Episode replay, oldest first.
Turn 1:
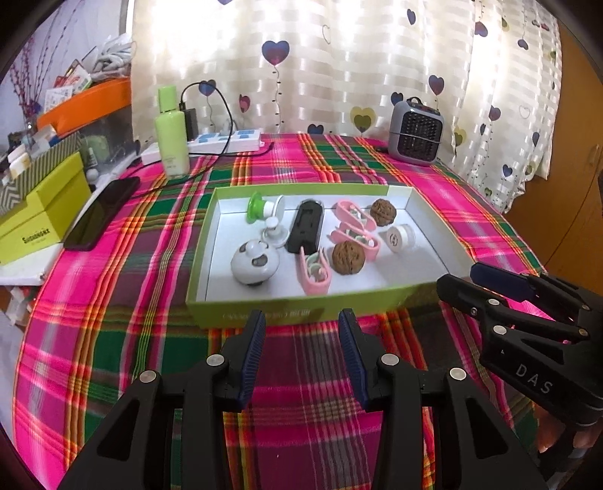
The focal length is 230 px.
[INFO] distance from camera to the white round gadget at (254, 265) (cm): 17.6
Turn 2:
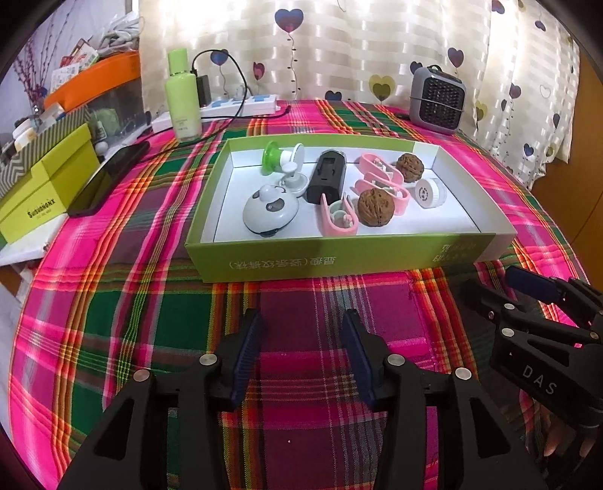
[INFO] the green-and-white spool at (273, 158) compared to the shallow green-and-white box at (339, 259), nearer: shallow green-and-white box
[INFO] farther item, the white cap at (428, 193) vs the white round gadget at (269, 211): white cap
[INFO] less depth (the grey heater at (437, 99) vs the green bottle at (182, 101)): green bottle
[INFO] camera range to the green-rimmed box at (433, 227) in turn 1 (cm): 23.1
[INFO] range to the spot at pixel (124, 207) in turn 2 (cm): 19.5
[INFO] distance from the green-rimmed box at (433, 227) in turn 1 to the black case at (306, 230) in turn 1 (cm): 14.7
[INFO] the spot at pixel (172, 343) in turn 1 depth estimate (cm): 14.5
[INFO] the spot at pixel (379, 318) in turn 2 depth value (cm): 12.6
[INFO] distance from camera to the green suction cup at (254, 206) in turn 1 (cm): 22.4
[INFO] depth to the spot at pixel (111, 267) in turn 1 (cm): 18.7
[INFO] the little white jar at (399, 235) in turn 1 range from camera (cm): 21.0
